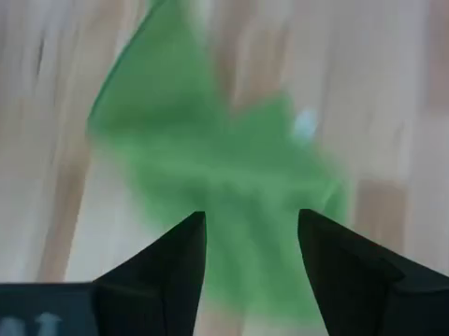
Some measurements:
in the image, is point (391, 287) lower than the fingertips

Yes

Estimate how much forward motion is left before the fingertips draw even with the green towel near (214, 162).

About 18.7 centimeters

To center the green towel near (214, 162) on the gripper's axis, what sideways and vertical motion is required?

1.9 centimeters left / 3.9 centimeters down

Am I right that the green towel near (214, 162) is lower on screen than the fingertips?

No

